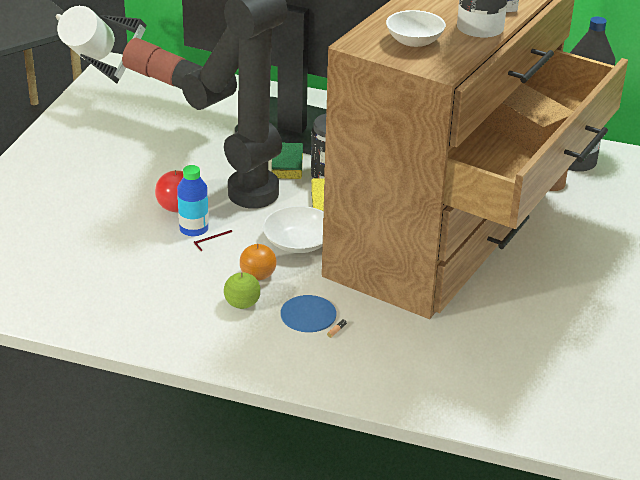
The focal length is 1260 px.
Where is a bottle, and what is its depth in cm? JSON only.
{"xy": [192, 202], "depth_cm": 227.6}
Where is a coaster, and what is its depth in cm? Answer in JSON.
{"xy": [308, 313], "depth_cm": 214.3}
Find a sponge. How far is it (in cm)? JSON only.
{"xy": [289, 161], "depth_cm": 248.1}
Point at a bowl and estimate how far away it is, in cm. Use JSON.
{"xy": [295, 228], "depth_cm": 234.0}
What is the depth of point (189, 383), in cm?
202.2
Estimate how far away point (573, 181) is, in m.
2.497
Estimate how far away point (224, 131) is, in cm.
261.9
